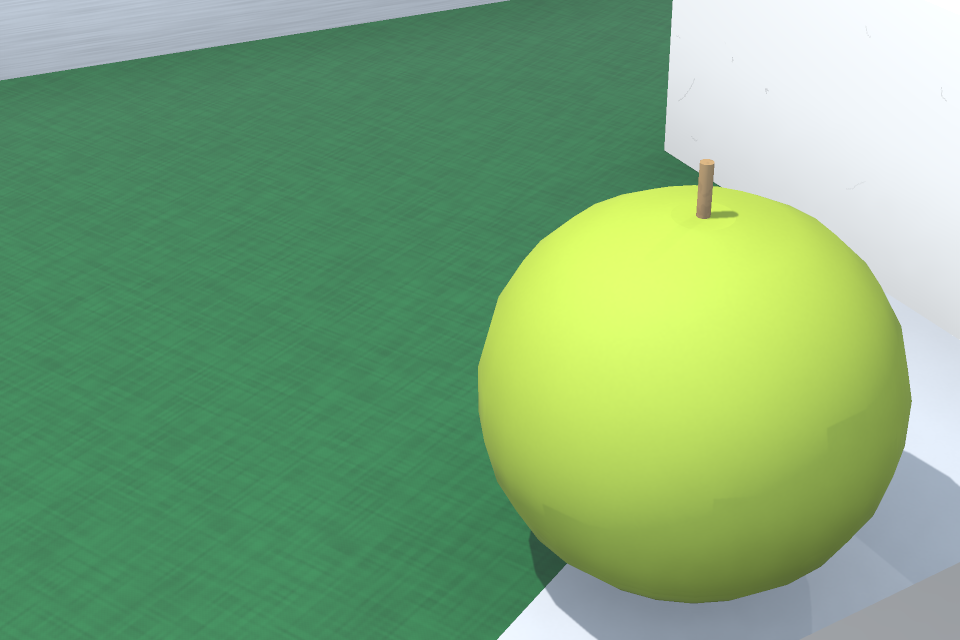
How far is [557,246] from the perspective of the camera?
289 millimetres

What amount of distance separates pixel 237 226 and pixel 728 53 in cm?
13.8

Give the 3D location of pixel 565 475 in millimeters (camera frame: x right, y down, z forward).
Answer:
(14, 26, 275)

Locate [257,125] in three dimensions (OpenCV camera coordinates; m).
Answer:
(-0.067, -0.058, 0.494)

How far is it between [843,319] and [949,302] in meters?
0.123

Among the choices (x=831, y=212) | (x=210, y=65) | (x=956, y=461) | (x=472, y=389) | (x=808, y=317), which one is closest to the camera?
(x=808, y=317)

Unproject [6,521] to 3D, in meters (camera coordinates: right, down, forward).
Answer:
(-0.095, 0.040, 0.329)

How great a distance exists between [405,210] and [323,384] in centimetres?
8.8

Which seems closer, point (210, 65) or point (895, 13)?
point (895, 13)

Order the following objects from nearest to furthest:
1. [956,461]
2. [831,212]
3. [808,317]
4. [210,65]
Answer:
[808,317], [956,461], [831,212], [210,65]

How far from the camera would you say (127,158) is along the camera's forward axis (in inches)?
18.69

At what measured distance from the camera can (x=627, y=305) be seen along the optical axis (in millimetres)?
270

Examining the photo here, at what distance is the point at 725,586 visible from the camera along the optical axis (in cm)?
28.2

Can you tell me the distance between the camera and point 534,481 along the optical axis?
28.1 centimetres

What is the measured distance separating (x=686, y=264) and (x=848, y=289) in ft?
0.094

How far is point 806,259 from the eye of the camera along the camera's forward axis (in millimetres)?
278

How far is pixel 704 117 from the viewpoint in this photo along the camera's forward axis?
45.5 cm

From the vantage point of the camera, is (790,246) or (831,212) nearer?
(790,246)

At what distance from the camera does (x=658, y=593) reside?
28.6cm

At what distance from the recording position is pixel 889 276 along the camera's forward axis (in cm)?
40.2

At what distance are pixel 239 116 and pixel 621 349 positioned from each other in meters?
0.260
